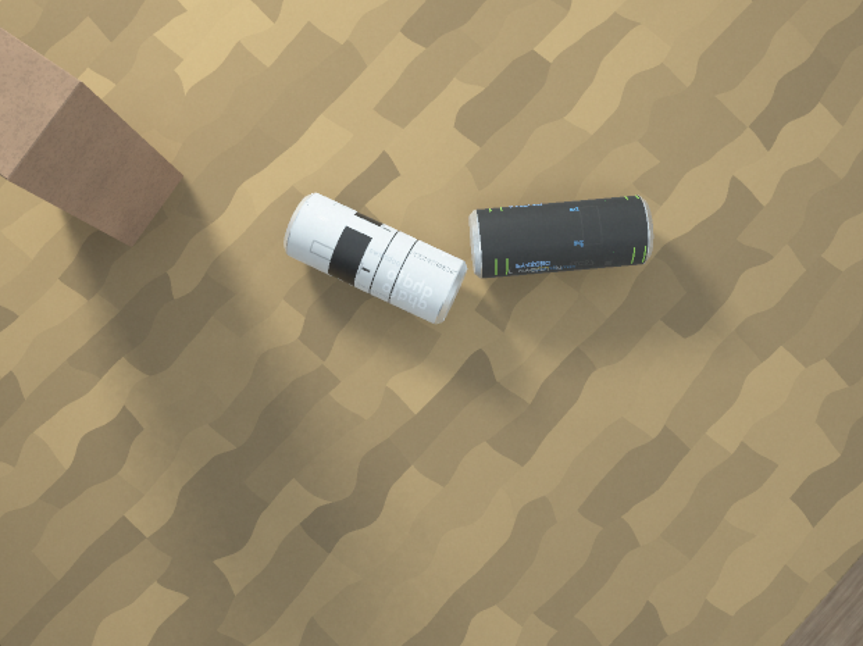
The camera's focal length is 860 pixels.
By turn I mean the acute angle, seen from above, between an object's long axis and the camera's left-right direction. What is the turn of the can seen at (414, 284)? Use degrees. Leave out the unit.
25
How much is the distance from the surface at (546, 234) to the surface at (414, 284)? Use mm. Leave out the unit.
104
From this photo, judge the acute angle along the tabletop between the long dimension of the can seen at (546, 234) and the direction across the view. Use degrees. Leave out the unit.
5
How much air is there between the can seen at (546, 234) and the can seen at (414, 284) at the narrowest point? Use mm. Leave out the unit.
5
